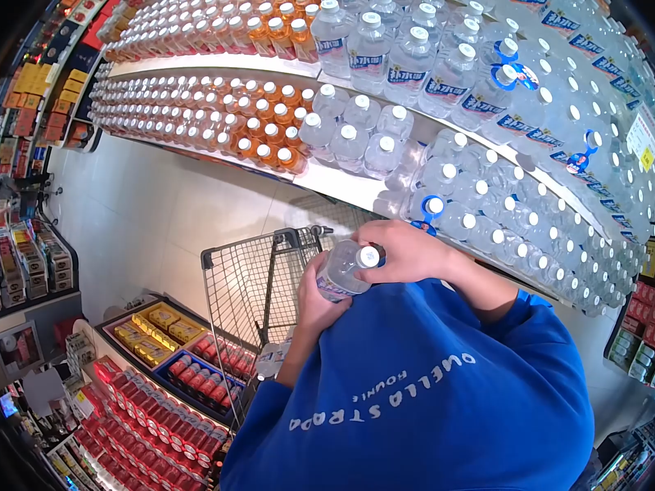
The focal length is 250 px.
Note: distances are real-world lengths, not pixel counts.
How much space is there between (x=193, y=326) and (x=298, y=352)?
1429 millimetres

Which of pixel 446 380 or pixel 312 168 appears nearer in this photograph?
pixel 446 380

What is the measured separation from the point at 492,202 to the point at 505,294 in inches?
12.21

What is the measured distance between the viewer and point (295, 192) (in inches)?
58.25

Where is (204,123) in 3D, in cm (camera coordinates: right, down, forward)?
(-37.9, -38.2, 64.7)

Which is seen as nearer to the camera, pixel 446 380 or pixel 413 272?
pixel 446 380

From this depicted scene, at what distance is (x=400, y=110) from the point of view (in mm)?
453

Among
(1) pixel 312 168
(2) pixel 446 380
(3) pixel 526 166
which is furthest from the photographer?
(1) pixel 312 168

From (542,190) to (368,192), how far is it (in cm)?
47.9

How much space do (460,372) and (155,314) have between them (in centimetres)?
185.4

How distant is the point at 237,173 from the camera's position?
1.527 meters

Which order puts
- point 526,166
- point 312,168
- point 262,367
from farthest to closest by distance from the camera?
point 262,367 > point 312,168 > point 526,166

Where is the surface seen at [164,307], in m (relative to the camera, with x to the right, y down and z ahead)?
(-1.197, 0.441, 1.526)

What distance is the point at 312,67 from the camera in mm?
508

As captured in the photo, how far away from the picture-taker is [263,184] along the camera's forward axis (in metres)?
1.501

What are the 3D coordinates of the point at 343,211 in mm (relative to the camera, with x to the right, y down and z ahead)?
(94, -204, 1487)

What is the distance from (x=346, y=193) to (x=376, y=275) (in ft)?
1.382

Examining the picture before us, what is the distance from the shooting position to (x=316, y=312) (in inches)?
18.07

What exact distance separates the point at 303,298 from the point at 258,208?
1210mm

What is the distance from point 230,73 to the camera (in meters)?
0.589

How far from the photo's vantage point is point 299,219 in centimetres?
153.9

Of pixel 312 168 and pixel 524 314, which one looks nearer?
pixel 524 314

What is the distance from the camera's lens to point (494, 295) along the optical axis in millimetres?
296
